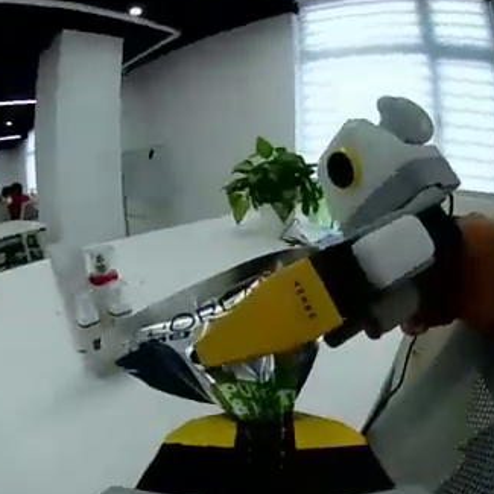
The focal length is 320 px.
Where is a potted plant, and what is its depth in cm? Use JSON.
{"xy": [274, 180], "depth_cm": 107.8}
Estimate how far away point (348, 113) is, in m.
2.321
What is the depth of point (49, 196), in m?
2.396
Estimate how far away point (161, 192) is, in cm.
332.5
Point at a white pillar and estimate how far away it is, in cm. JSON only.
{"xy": [79, 73], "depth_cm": 216.8}
